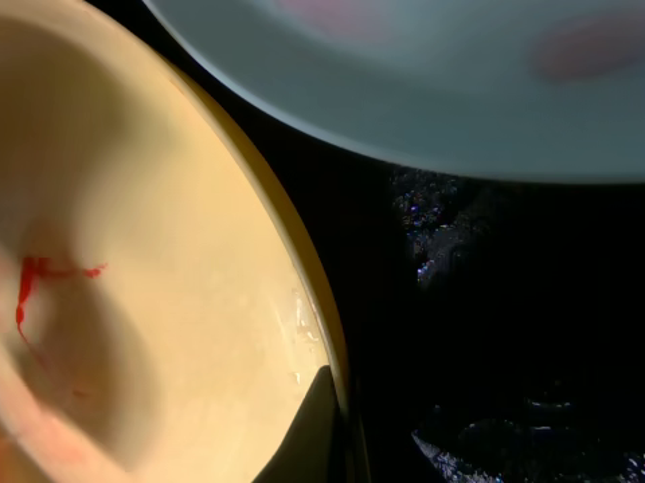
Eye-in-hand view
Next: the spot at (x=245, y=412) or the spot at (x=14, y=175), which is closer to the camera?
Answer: The spot at (x=245, y=412)
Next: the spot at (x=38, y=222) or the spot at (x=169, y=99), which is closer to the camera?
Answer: The spot at (x=169, y=99)
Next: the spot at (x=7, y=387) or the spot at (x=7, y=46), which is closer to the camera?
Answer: The spot at (x=7, y=46)
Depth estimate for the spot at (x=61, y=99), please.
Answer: 13.0 cm
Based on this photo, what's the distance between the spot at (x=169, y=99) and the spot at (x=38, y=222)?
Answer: 7.7 cm
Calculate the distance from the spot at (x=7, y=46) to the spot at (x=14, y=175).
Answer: 4.1 cm
